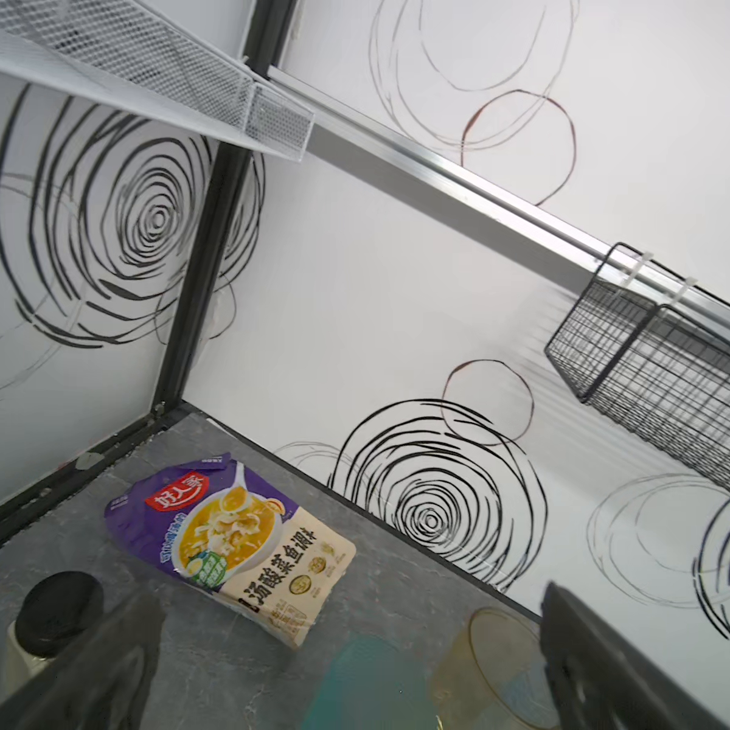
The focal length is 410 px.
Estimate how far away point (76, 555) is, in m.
0.369
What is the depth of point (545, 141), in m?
0.443
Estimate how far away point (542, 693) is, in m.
0.321
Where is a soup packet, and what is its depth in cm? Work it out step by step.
Position in the image: (203, 521)
Edge pixels: (141, 480), (329, 592)
Span in the image = √((329 - 141)² + (592 - 480)²) = 219 px
Real span ≈ 23.2 cm
Depth = focal length · real span / span in the image = 410 · 23.2 / 219 = 43.4 cm
